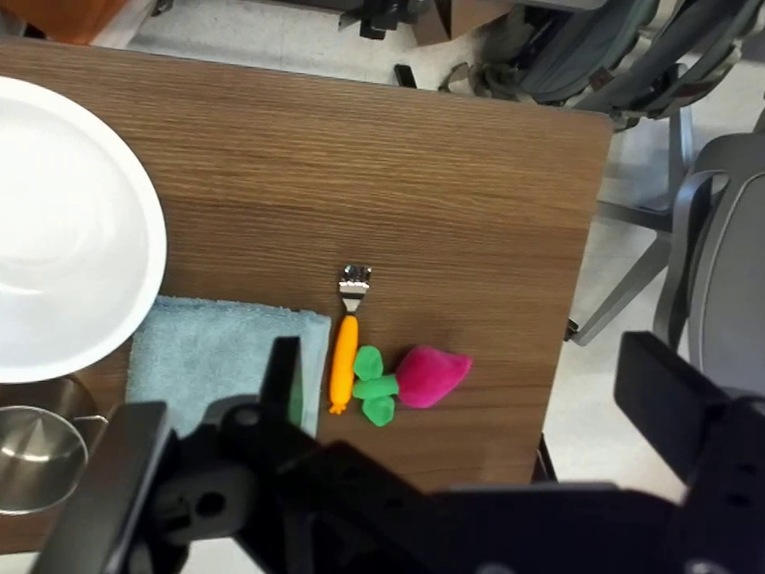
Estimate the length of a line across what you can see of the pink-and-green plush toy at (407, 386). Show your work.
Actual size ≈ 9.5 cm
Endpoints: (353, 386), (456, 386)
Size in pixels = 456 - 353 = 103 px
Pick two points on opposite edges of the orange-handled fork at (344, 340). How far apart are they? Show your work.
Actual size ≈ 14.3 cm
Endpoints: (333, 412), (357, 265)
Size in pixels = √((357 - 333)² + (412 - 265)²) = 149 px
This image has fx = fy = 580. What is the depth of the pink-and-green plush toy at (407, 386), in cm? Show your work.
Depth = focal length × actual size / size in pixels = 580 × 9.5 / 103 = 53.5 cm
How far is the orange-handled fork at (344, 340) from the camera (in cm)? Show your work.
Depth = focal length × actual size / size in pixels = 580 × 14.3 / 149 = 55.7 cm
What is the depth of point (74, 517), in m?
0.09
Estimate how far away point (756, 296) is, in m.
0.85
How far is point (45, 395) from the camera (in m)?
0.46
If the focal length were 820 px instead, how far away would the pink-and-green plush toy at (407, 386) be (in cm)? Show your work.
Depth = focal length × actual size / size in pixels = 820 × 9.5 / 103 = 75.6 cm
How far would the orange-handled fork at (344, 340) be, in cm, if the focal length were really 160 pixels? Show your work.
Depth = focal length × actual size / size in pixels = 160 × 14.3 / 149 = 15.4 cm
